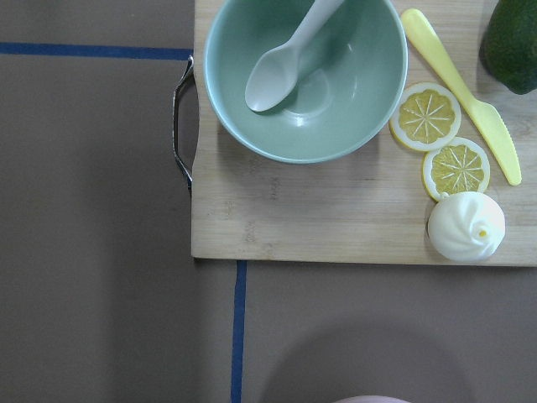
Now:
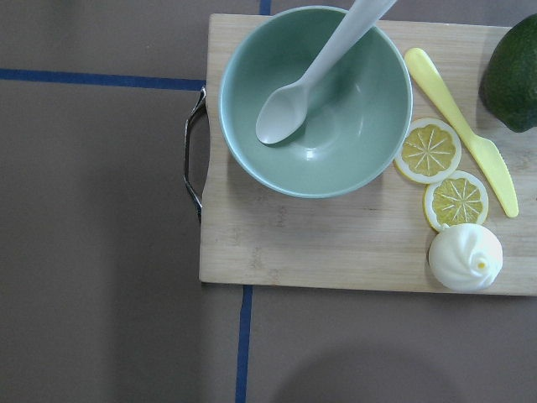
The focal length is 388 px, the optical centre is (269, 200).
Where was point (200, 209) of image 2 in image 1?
[190, 183]
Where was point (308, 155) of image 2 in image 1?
[301, 122]
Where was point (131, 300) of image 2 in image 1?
[122, 279]
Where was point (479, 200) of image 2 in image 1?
[480, 167]
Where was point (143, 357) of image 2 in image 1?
[136, 336]
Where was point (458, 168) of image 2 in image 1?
[458, 134]
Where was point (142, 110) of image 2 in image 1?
[128, 81]
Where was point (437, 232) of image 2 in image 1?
[436, 202]
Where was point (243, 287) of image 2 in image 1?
[237, 263]
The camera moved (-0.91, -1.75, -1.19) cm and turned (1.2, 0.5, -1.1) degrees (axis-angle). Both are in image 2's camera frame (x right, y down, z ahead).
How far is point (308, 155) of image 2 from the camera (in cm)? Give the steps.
In image 1: (301, 122)
Lens distortion: small
Corrected for the turn = (301, 122) rotated by (-1.2, -0.5, 1.1) degrees = (299, 131)
Parallax in y = 131 − 155 = -24 px
Pixels from centre = 131 − 200 = -69 px
Depth = (focal length × move down − pixels from centre × move ahead) ÷ parallax = (388 × (-1.75) − (-69) × (-1.19)) ÷ (-24) = (-679 − 82.11) ÷ (-24) = -761.11 ÷ (-24) = 31.7 cm
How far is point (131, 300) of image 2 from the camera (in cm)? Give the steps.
In image 1: (122, 279)
Lens distortion: small
Corrected for the turn = (122, 279) rotated by (-1.2, -0.5, 1.1) degrees = (116, 285)
Parallax in x = 116 − 131 = -15 px
Pixels from centre = 116 − 269 = -153 px
Depth = (focal length × move right − pixels from centre × move ahead) ÷ parallax = (388 × (-0.91) − (-153) × (-1.19)) ÷ (-15) = (-353.08 − 182.07) ÷ (-15) = -535.15 ÷ (-15) = 35.7 cm
